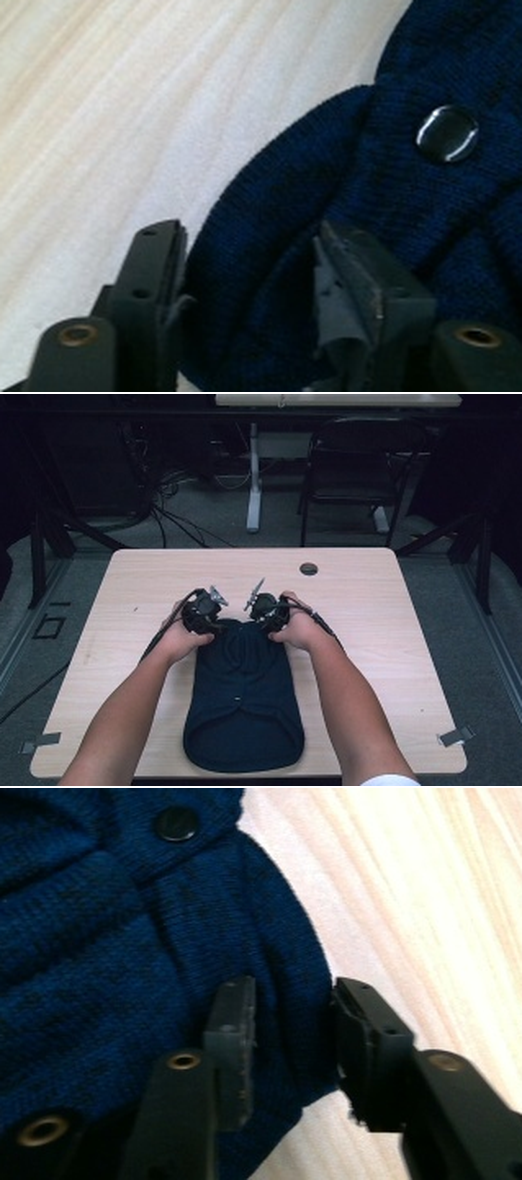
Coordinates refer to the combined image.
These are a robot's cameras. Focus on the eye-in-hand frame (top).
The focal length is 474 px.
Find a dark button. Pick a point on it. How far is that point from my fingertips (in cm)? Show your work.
Where the fingertips would meet: pixel (250, 268), depth ≈ 11.4 cm
Dark button: pixel (447, 133), depth ≈ 9.6 cm
Ahead = object depth − fingertip depth = 9.6 − 11.4 = -1.8 cm
Right of the fingertips ≈ 3.8 cm
Down from the fingertips ≈ -2.9 cm
Distance = √(ahead² + right² + down²) = √((-1.8)² + 3.8² + (-2.9)²) = 5.1 cm
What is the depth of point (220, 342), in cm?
9.9
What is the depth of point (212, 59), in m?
0.142
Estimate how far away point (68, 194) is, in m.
0.139
